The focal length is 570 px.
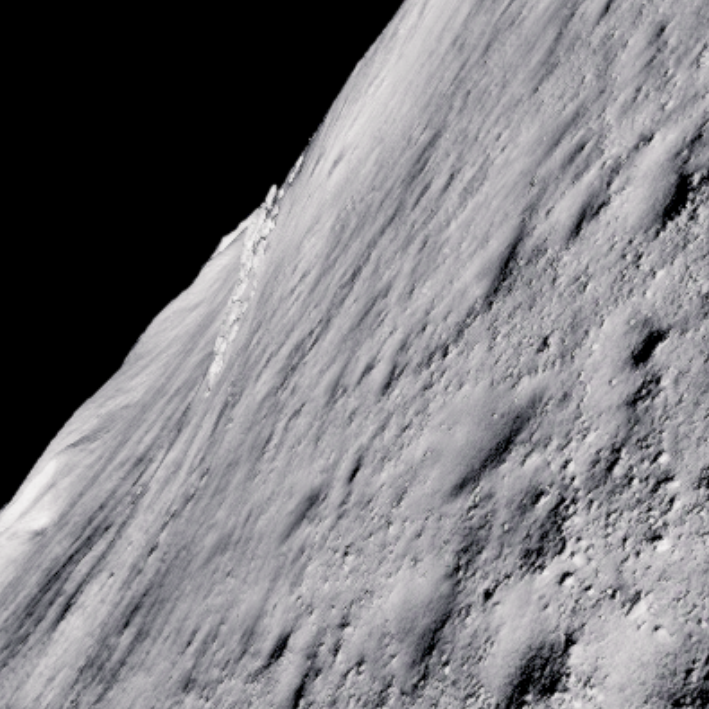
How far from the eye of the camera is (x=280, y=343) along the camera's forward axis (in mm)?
16016

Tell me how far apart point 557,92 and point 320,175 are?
14.5 meters

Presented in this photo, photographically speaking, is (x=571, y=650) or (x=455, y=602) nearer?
(x=571, y=650)

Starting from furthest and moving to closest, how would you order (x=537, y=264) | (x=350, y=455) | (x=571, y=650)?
(x=350, y=455), (x=537, y=264), (x=571, y=650)

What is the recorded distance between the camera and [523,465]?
4.59 m

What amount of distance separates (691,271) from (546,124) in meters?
4.35

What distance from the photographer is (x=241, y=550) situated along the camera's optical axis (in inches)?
390

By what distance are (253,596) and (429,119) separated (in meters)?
10.9

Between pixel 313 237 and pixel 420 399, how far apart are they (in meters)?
12.9

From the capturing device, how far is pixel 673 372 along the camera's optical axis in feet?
12.5

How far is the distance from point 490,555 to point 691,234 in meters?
2.77

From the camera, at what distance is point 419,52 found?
17.8 m

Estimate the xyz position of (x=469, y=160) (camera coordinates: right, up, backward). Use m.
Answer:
(1.86, 3.16, -9.86)

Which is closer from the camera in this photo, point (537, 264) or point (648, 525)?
point (648, 525)

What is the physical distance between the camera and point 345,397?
9162 millimetres

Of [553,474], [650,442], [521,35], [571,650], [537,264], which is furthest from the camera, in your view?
[521,35]

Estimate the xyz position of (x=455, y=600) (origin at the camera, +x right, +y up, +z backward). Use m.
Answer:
(0.78, -1.95, -4.43)

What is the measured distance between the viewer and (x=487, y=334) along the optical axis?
20.4 feet

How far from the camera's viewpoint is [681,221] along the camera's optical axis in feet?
14.8

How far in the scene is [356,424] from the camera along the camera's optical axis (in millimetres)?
8158

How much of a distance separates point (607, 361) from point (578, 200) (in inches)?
90.6

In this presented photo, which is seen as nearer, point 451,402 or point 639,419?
point 639,419

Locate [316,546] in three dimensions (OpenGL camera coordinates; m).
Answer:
(-0.50, -2.48, -7.19)
